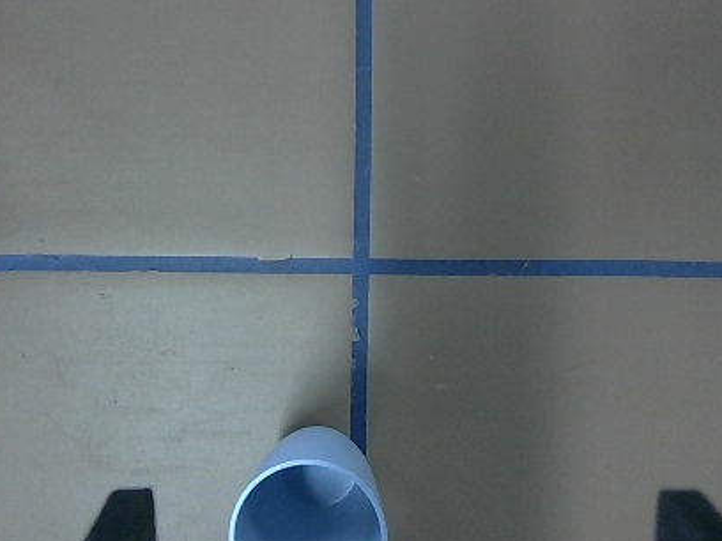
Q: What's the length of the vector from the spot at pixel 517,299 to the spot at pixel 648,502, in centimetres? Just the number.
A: 15.1
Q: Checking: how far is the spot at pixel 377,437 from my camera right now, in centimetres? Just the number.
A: 52.3
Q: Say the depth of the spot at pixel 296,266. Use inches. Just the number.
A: 20.1
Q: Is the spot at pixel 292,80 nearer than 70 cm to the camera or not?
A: yep
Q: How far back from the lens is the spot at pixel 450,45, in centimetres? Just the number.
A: 49.7
